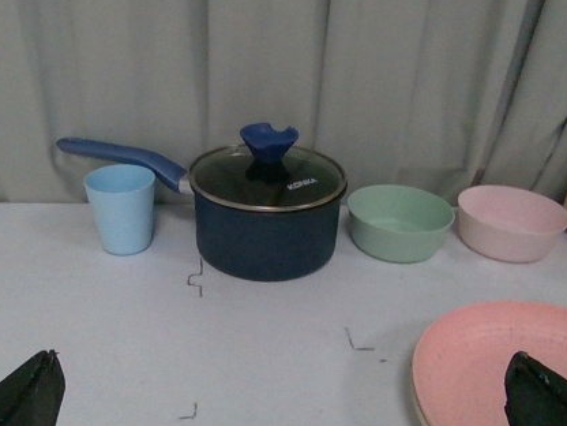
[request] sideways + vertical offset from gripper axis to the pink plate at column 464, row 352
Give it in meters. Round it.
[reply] right: 0.19; down: 0.24
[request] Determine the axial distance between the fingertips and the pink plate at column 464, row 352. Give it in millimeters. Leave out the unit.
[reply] 267
